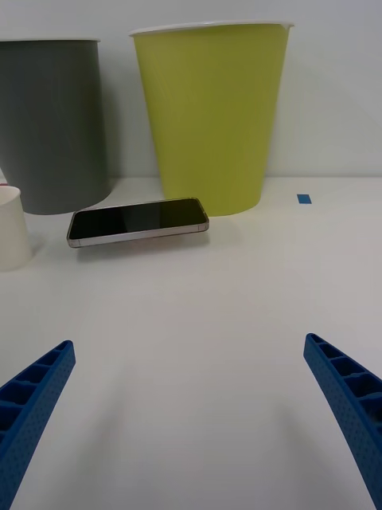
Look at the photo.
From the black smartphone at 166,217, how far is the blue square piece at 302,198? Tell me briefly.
Somewhere around 24.4 cm.
